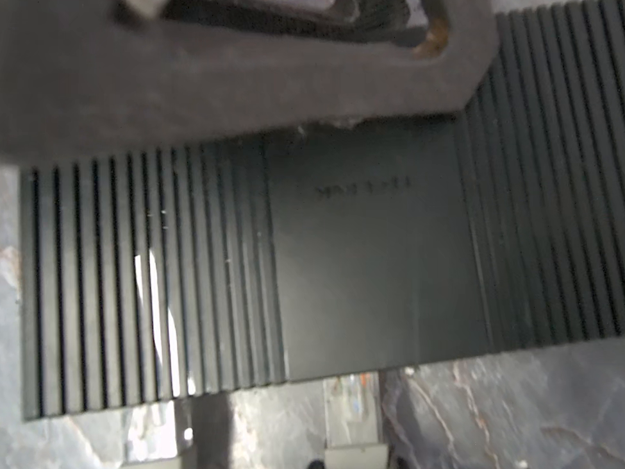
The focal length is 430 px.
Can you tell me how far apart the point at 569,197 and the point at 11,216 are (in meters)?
0.14

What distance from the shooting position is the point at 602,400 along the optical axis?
99 millimetres

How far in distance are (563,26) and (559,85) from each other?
1.2 cm

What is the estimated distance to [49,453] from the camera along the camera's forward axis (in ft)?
0.37

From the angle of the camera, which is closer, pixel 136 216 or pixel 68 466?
pixel 136 216

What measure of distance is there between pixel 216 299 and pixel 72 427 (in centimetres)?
5.8

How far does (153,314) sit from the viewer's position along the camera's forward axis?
8.9cm

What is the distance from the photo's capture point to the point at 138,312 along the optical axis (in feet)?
0.29

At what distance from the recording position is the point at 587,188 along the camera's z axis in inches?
3.27

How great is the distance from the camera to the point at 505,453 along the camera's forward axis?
0.10 metres

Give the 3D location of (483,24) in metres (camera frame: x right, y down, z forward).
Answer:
(0.032, -0.036, 0.077)

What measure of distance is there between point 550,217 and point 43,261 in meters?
0.10

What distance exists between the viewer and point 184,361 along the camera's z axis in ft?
0.29

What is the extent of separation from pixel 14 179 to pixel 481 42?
0.12 meters

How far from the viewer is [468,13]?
0.238 ft

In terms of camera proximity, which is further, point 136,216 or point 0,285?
point 0,285

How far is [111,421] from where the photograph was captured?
4.41 inches

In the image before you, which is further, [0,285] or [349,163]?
[0,285]

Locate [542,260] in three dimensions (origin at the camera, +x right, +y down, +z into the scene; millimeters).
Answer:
(46, 5, 81)

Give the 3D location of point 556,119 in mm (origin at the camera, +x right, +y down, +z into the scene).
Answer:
(51, -23, 86)

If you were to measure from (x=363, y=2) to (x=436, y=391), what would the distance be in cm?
8.9
